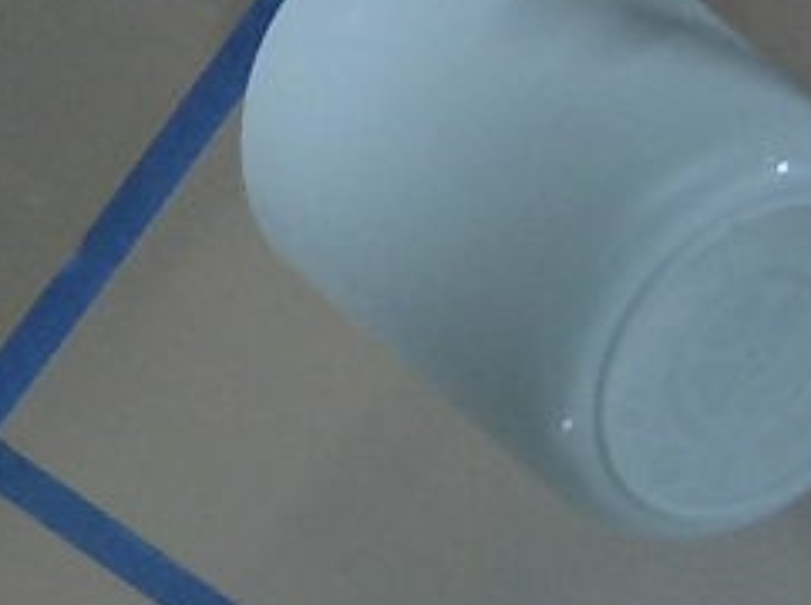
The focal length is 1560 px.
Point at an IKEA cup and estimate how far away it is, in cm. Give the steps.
Location: (516, 146)
Opposite edges: (435, 384), (728, 33)
Size in the image = √((728 − 435)² + (384 − 33)²) = 457 px
Real size ≈ 5.9 cm
Distance from the camera = focal length × real size / size in the image = 1560 × 5.9 / 457 = 20.1 cm
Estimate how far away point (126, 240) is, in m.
0.33
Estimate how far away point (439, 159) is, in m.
0.20
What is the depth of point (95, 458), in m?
0.34
